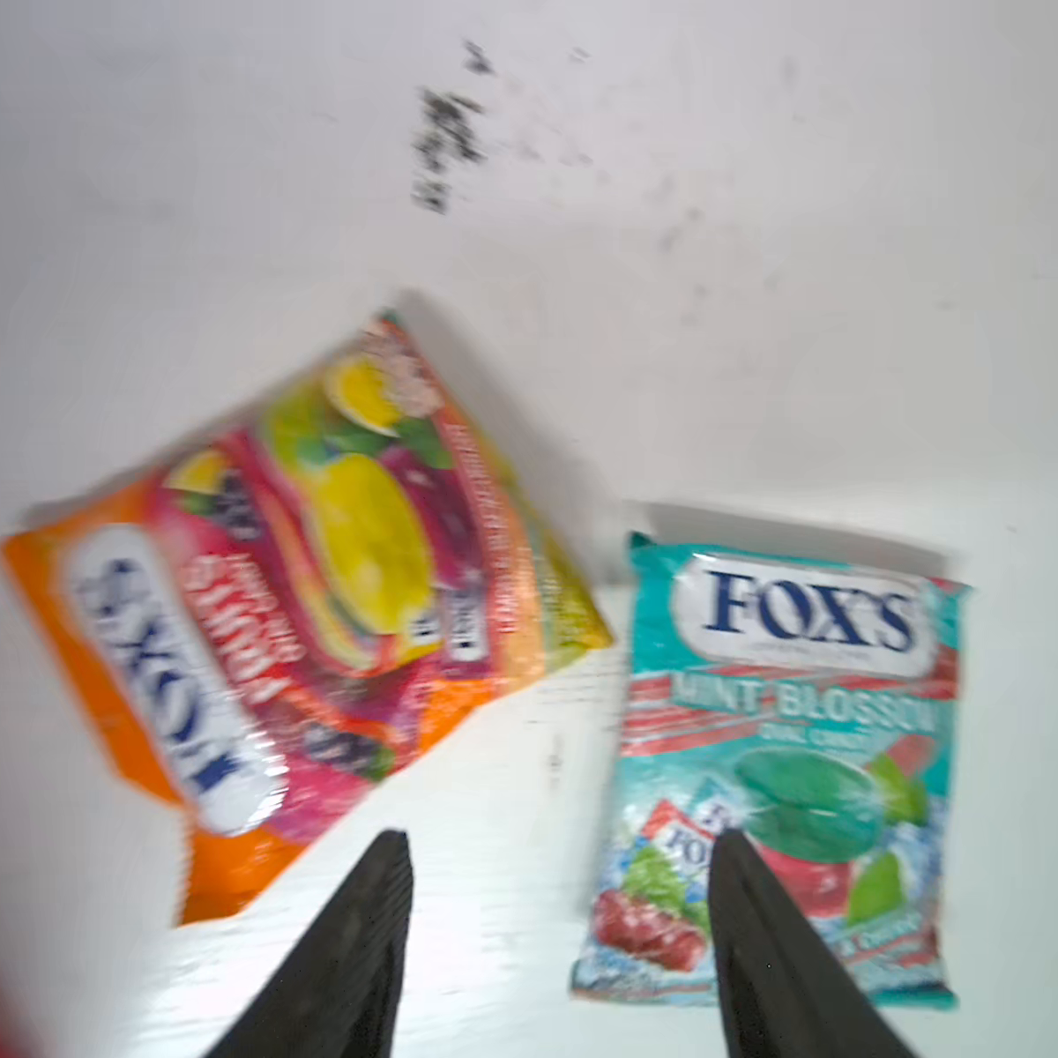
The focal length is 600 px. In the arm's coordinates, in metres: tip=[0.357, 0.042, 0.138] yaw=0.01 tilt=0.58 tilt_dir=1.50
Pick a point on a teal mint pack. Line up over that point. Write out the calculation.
Teal mint pack: at (782, 750)
Going straight down, the gripper lands at: (539, 704)
Offset right in the picture ≈ 0.080 m
Offset up in the picture ≈ -0.010 m
Picture right, in the arm's axes = (cos(yaw), sin(yaw)) = (cos(0.01), sin(0.01)) = (1.000, 0.010)
Picture up, in the arm's axes = (-sin(yaw), cos(yaw)) = (-0.010, 1.000)
Move = offset right * picture right + offset up * picture up = 0.080 * (1.000, 0.010) + (-0.010) * (-0.010, 1.000) = (0.080, -0.009) m
Target = tip + move = (0.357, 0.042) + (0.080, -0.009) = (0.437, 0.033) m
Distance to move = sqrt(0.080^2 + (-0.009)^2) = 0.081 m
Lined up to begin with (within 0.02 m)? 0.081 >= 0.02, so no
